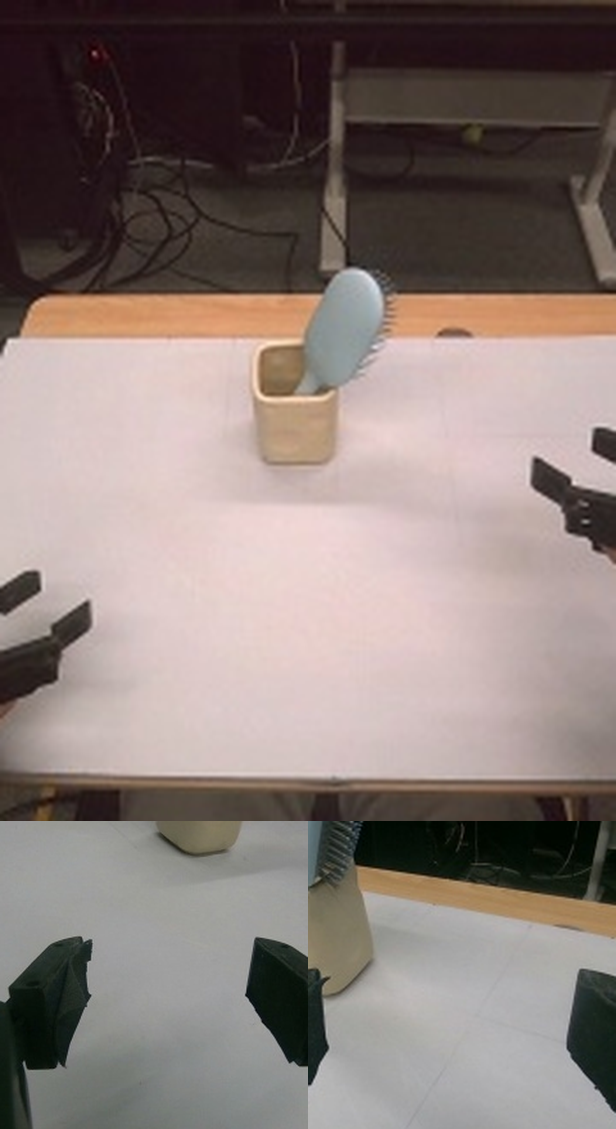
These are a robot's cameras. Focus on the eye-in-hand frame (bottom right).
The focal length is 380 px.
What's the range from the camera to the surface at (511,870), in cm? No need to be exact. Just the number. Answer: 195
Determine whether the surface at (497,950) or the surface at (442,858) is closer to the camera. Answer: surface at (497,950)
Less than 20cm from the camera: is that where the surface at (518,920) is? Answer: No
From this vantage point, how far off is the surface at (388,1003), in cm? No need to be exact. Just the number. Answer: 34
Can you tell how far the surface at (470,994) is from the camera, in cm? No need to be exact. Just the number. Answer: 34
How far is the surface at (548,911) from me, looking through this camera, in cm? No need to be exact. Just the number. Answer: 48
